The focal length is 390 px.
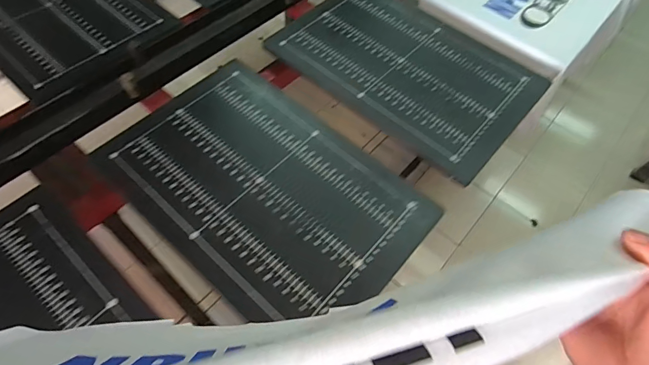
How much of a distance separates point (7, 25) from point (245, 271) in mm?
919

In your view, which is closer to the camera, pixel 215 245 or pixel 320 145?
pixel 215 245

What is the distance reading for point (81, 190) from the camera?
33.17 inches

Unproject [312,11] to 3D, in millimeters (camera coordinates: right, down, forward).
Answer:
(-32, -471, 1080)

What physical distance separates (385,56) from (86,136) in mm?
722

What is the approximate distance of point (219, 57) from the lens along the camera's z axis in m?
0.987

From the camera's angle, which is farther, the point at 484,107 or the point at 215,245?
the point at 484,107

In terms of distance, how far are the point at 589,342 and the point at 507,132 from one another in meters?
0.728

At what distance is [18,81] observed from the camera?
2.911 ft

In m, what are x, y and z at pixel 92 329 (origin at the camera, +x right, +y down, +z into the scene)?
(-0.276, 0.175, 0.468)

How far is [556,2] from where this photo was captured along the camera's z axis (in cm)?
115.4

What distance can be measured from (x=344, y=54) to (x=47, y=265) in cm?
77.3

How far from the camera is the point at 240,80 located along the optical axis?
2.975ft

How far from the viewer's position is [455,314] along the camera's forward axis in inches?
8.44

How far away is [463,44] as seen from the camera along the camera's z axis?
41.11 inches

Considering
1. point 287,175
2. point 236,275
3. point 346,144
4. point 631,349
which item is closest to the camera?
point 631,349

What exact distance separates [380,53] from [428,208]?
450mm

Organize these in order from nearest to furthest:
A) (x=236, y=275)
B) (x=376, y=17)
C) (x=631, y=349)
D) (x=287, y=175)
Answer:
(x=631, y=349) → (x=236, y=275) → (x=287, y=175) → (x=376, y=17)

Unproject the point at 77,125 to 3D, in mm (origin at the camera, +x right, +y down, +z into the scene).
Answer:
(-524, -122, 833)

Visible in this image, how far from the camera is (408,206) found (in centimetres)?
75.8

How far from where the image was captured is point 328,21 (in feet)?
3.464

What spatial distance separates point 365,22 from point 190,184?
64.4 centimetres

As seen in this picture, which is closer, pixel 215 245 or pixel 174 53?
pixel 215 245
